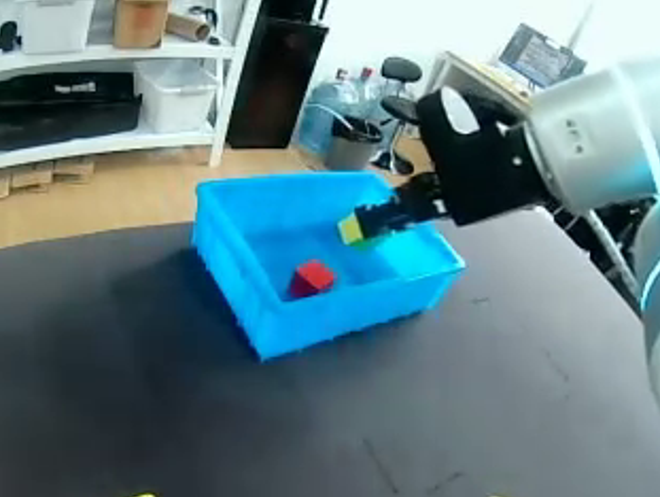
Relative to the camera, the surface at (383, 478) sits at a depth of 0.306 metres.
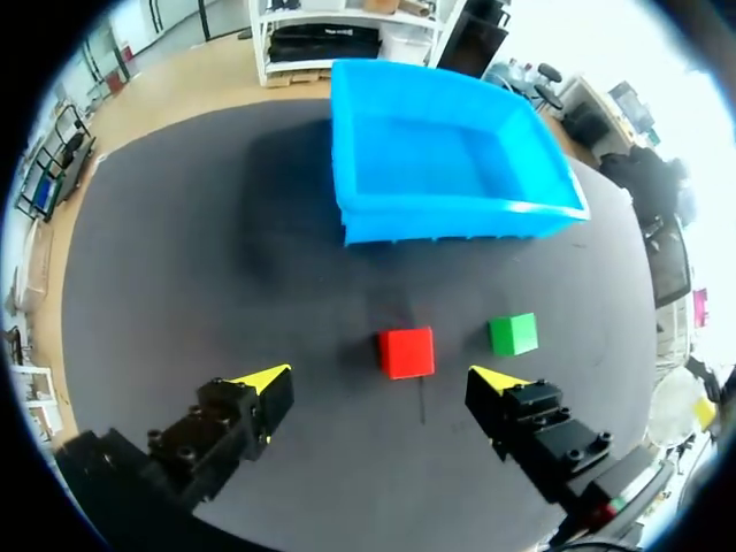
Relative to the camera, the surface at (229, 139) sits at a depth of 0.190 metres.
